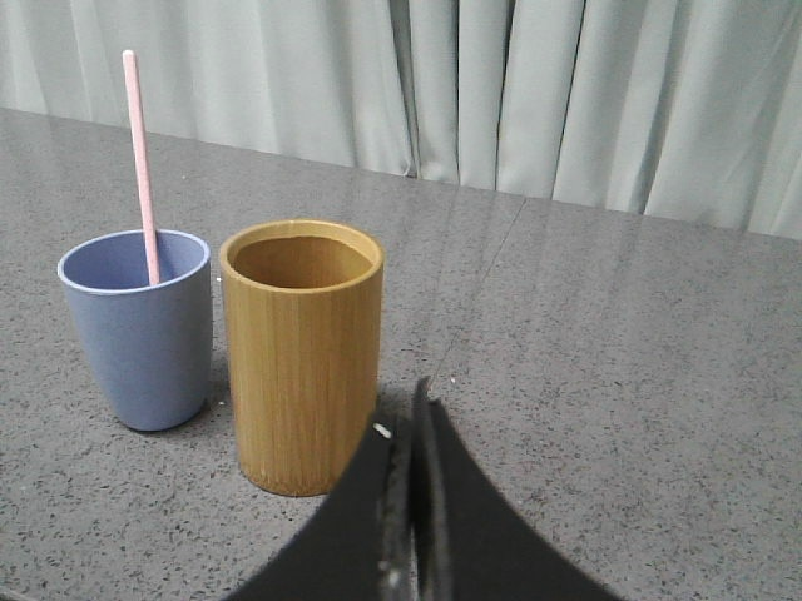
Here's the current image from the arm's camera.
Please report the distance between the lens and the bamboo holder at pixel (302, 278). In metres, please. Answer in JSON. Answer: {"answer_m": 0.355}
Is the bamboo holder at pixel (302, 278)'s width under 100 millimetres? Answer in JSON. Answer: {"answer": true}
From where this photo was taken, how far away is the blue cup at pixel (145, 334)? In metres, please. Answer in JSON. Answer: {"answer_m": 0.331}
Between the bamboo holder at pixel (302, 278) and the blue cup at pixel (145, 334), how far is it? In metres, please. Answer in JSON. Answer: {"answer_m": 0.089}
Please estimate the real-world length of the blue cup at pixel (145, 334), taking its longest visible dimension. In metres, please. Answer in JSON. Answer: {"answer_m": 0.120}
